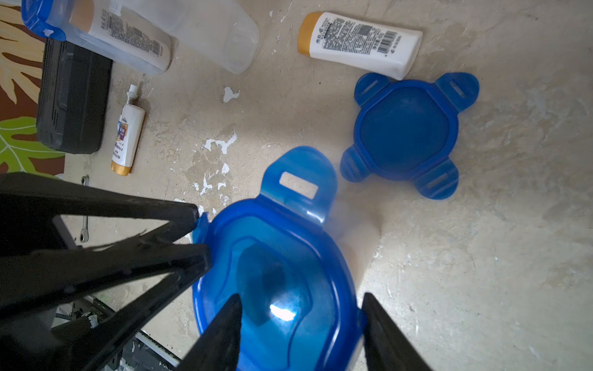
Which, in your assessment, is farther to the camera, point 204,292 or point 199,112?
point 199,112

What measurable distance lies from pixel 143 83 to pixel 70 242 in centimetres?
40.1

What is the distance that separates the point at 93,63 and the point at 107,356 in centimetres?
55.7

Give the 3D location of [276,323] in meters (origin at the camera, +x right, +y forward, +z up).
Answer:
(-0.009, 0.102, -0.059)

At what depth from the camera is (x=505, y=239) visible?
16.8 cm

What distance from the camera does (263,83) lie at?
280 millimetres

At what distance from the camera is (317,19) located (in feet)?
0.723

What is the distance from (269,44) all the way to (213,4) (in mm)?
78

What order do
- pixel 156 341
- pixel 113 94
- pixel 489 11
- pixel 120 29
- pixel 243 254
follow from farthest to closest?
1. pixel 113 94
2. pixel 156 341
3. pixel 120 29
4. pixel 489 11
5. pixel 243 254

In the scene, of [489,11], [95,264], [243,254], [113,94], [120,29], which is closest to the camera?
[95,264]

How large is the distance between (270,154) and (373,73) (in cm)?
14.2

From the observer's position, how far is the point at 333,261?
0.300ft

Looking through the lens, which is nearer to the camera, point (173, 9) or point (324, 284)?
point (324, 284)

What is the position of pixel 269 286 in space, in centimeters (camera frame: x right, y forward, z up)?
(-1.2, 10.2, -4.4)

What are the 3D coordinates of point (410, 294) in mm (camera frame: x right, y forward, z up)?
(104, 198, -93)

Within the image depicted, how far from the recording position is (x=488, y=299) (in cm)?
17.2

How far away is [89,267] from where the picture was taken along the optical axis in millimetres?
77

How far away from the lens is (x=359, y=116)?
21.4 cm

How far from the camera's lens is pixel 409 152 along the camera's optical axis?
0.193 meters

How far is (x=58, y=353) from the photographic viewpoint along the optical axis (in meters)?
0.085

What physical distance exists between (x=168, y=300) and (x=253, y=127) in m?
0.220

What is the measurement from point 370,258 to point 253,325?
0.143m

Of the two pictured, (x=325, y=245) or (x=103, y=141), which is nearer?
(x=325, y=245)
